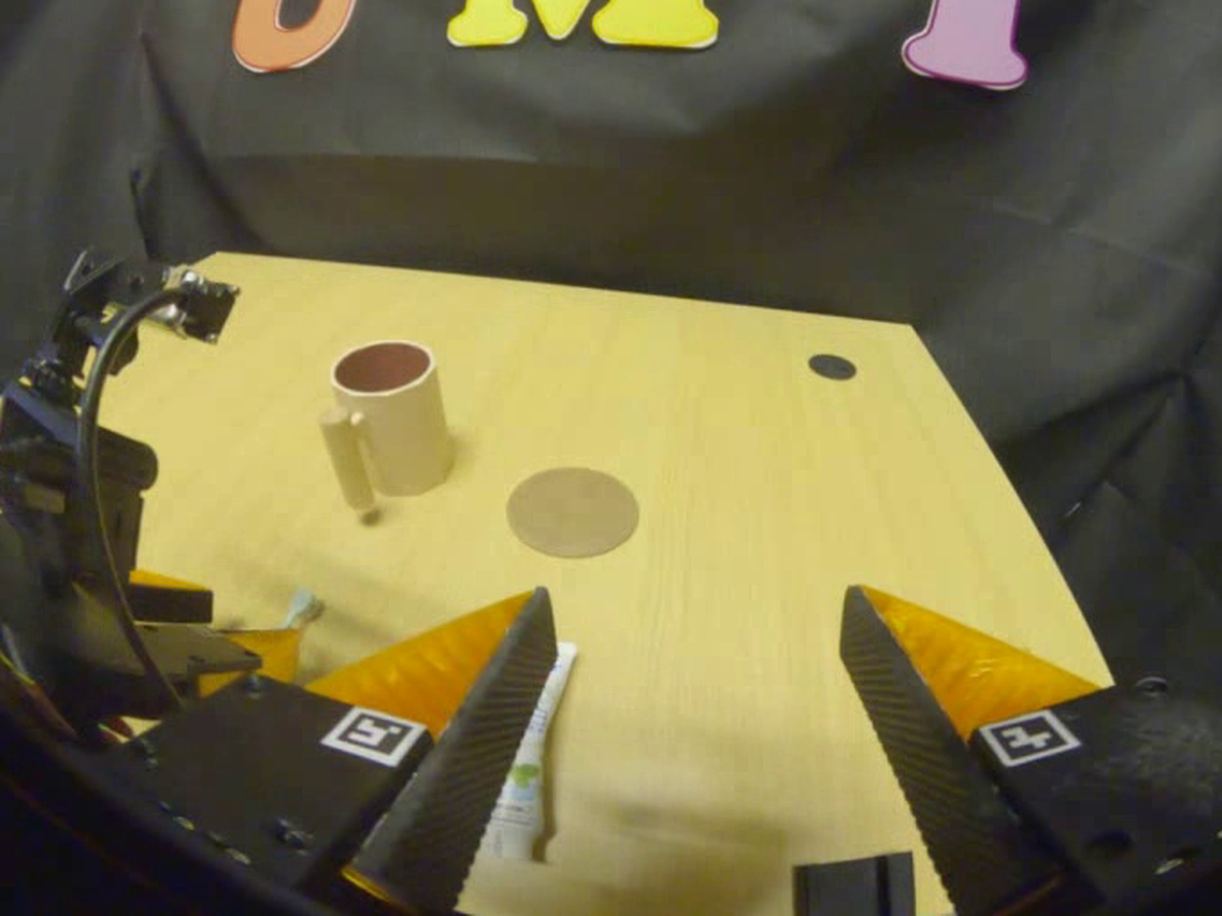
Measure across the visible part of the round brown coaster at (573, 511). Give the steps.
Real span: about 8.7 cm
Edge pixels: (508, 512), (637, 512)
Span in pixels = 637 - 508 = 129 px
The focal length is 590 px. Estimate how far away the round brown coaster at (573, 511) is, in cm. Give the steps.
Depth = focal length * real span / span in pixels = 590 * 8.7 / 129 = 39.8 cm
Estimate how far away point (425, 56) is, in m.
0.608
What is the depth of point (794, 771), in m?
0.228
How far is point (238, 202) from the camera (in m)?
0.702
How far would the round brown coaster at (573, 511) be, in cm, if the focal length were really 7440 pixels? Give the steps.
Depth = focal length * real span / span in pixels = 7440 * 8.7 / 129 = 501.8 cm
